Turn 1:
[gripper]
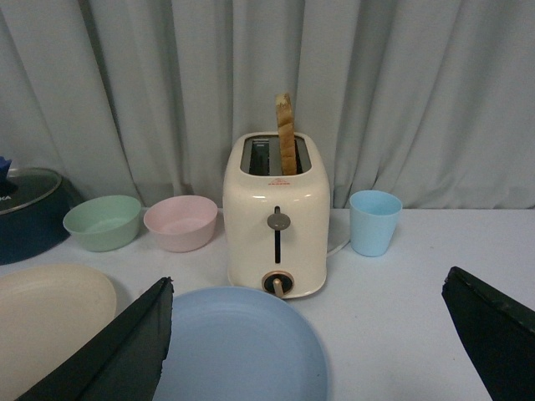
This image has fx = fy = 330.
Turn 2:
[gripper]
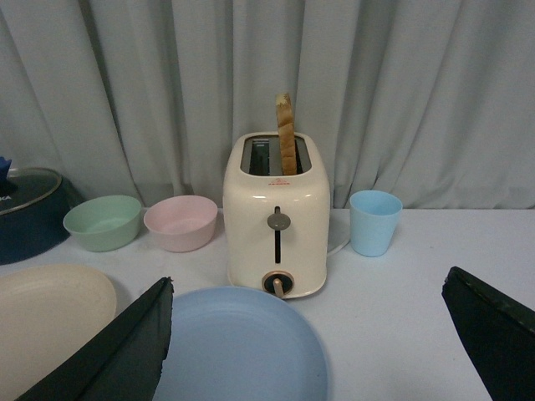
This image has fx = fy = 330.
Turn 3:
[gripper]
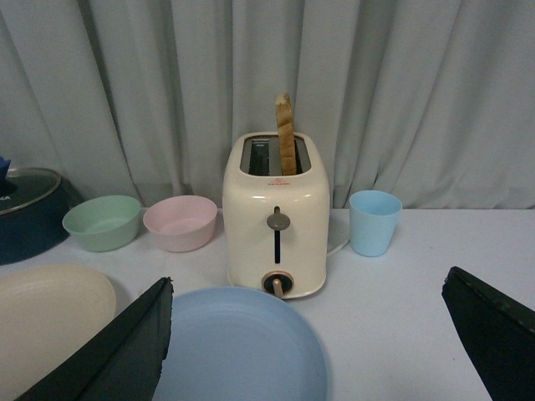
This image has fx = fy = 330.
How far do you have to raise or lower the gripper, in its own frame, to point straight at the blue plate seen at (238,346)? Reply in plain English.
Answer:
Just 253 mm down.
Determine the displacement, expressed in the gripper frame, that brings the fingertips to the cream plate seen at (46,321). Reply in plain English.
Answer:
It needs 281 mm left, 257 mm down and 201 mm forward.
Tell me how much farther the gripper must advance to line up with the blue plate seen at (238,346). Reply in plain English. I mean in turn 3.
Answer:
Roughly 165 mm ahead of the tips.
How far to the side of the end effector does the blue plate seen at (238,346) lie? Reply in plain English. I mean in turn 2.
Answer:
Something like 41 mm left.
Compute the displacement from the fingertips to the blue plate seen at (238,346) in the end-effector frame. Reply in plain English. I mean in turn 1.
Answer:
Head 41 mm left, 253 mm down and 165 mm forward.
